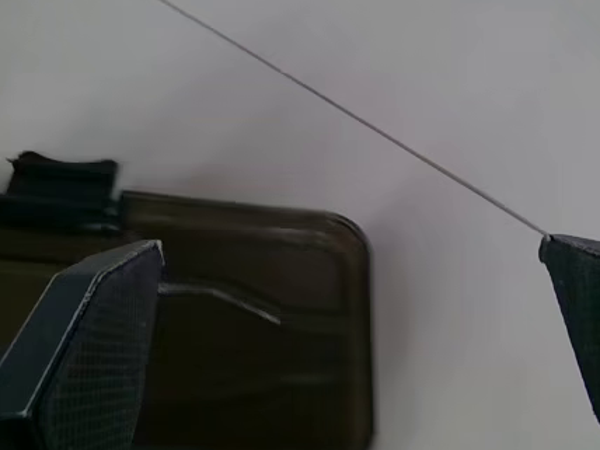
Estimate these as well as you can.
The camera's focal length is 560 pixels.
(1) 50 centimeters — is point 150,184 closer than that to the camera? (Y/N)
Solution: Y
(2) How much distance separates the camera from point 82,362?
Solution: about 6.4 centimeters
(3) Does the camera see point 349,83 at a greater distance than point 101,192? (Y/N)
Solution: Y
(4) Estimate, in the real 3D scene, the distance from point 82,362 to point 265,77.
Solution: about 18.3 centimeters
